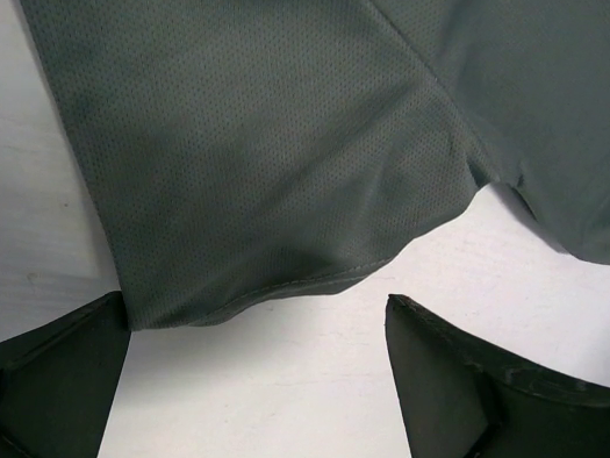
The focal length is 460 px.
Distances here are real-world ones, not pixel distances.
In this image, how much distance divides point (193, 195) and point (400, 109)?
0.08 metres

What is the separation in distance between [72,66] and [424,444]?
126 millimetres

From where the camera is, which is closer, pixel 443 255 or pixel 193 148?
pixel 193 148

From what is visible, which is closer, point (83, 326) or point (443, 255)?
point (83, 326)

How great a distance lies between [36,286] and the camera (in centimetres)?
13.3

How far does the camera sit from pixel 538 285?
0.28 meters

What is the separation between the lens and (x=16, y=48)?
10.2cm

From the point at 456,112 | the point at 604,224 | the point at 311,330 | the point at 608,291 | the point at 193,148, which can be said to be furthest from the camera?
the point at 608,291

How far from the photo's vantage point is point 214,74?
0.414ft

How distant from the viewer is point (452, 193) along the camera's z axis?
0.20m

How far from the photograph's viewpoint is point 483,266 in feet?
0.78

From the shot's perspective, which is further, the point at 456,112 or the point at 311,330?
the point at 311,330

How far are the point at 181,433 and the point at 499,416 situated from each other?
0.17m

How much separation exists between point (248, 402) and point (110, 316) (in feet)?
0.34

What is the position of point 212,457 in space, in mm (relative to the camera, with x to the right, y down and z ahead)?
(-47, 115, 221)

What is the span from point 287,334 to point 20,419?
0.13 meters

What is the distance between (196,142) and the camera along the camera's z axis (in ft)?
0.44

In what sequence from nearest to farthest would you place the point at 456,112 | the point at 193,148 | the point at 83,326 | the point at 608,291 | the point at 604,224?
the point at 83,326 → the point at 193,148 → the point at 456,112 → the point at 604,224 → the point at 608,291

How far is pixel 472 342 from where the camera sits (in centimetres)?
10.1

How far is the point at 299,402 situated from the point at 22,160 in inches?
6.79

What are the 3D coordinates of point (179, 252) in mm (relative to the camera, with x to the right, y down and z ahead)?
(-42, 8, 149)

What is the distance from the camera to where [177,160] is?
133 mm

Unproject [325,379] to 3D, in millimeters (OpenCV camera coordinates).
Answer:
(10, 76, 229)
